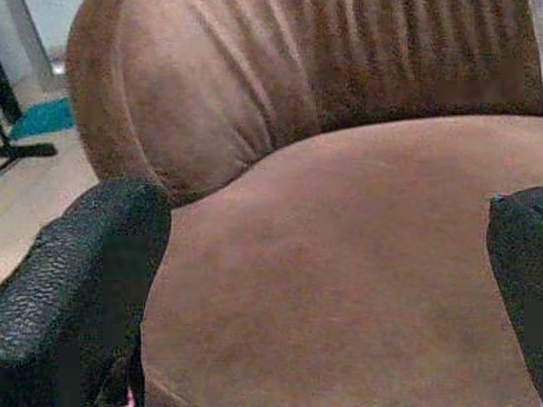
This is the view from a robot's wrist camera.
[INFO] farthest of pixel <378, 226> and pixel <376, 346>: pixel <378, 226>
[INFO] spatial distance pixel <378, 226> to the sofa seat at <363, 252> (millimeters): 40
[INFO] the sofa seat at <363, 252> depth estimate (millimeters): 521
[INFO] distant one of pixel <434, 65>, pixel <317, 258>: pixel <434, 65>
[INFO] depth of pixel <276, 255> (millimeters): 547
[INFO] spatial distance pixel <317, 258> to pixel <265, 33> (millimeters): 365
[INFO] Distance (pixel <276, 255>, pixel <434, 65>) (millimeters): 391
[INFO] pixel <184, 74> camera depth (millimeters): 686
